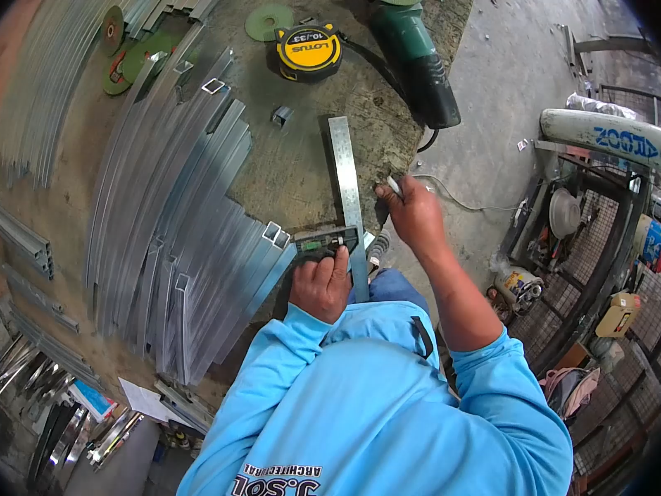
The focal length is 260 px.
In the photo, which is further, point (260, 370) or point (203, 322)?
point (203, 322)

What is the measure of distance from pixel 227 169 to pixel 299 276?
197 millimetres

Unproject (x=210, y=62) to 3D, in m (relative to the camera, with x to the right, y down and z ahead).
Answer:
(-0.176, -0.279, 0.274)

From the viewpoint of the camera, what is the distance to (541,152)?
112.4 centimetres

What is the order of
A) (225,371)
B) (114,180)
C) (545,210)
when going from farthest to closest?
(545,210)
(225,371)
(114,180)

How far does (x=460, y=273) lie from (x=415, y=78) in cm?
28.2

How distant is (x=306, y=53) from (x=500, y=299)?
5.356ft

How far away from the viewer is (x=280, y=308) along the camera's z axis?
1.487ft

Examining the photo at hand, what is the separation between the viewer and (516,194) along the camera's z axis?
1199mm

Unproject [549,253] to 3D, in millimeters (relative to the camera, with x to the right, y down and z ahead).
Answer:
(1395, 40, 1167)

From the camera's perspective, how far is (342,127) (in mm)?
315

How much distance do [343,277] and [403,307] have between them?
0.249 meters

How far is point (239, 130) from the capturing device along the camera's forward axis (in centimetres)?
30.9

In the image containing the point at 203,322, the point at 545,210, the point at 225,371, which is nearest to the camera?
the point at 203,322

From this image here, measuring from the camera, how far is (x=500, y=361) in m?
0.267

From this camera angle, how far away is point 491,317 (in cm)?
31.0

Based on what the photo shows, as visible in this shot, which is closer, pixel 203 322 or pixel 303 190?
pixel 303 190

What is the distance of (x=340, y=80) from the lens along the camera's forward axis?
0.313 m

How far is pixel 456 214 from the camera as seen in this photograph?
1205mm

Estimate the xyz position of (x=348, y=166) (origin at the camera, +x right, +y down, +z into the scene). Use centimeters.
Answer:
(2.5, -11.3, 34.0)

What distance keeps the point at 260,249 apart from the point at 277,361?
0.173 m

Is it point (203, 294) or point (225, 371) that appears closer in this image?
point (203, 294)

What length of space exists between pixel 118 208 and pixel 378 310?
55.5 centimetres
